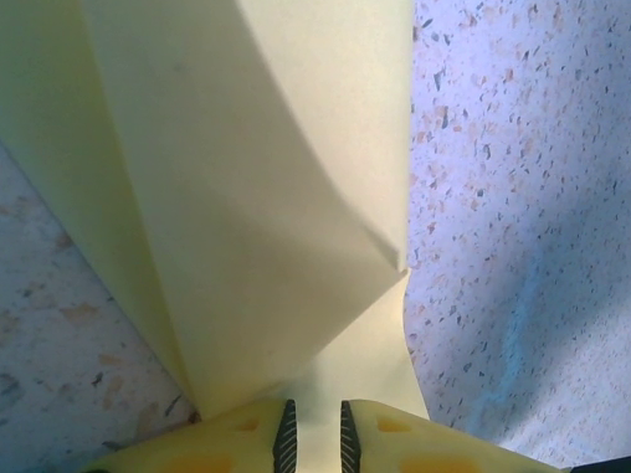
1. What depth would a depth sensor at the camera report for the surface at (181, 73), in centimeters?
The depth of the surface at (181, 73) is 6.2 cm.
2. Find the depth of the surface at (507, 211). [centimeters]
The estimated depth of the surface at (507, 211) from the camera is 13.8 cm.
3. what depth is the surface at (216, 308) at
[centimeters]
The surface at (216, 308) has a depth from the camera of 7.5 cm.
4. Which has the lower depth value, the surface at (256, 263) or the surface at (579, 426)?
Weighing the surface at (256, 263) against the surface at (579, 426) for camera distance, the nearer is the surface at (256, 263).
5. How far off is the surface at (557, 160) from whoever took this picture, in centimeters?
The surface at (557, 160) sits 15.3 cm from the camera.
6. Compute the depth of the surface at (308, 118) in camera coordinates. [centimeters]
The camera's distance to the surface at (308, 118) comes out to 7.8 cm.
